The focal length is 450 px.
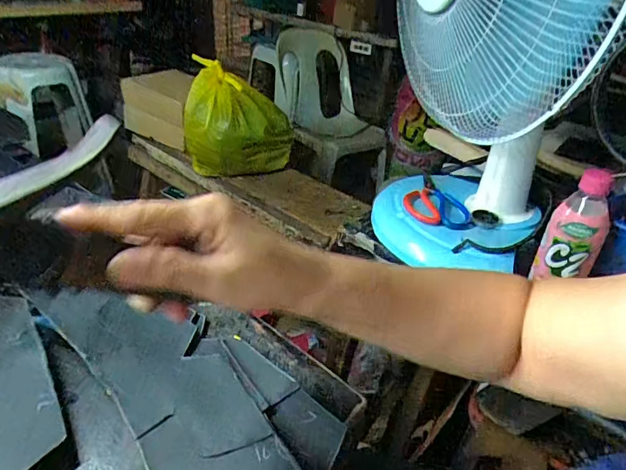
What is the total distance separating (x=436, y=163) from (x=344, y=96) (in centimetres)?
56.8

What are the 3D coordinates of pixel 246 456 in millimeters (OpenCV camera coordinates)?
(-44, 147, 301)

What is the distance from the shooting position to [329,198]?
3.748ft

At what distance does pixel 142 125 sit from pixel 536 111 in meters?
1.264

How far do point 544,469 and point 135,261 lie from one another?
0.855 meters

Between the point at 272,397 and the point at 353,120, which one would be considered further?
the point at 353,120

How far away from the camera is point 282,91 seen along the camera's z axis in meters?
2.268

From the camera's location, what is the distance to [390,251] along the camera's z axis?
0.691 metres

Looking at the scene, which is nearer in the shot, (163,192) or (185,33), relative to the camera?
(163,192)

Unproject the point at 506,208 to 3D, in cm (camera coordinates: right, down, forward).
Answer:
(30.1, -4.1, 70.4)

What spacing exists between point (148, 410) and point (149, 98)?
1.286 metres

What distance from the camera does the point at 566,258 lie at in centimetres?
53.2

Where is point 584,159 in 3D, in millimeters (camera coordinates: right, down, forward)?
(601, -167, 999)

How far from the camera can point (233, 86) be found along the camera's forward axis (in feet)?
3.900

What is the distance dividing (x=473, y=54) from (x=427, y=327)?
12.72 inches

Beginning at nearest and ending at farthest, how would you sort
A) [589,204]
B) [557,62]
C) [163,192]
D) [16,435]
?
[16,435], [557,62], [589,204], [163,192]

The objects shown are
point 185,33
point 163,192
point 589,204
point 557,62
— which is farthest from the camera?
point 185,33

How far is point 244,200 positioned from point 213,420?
2.901 ft

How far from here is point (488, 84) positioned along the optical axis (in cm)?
57.8

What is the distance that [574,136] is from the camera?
3.119 ft

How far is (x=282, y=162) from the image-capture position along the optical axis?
1.284 m

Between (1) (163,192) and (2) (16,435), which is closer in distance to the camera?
(2) (16,435)

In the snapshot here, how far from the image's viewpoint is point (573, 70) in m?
0.436
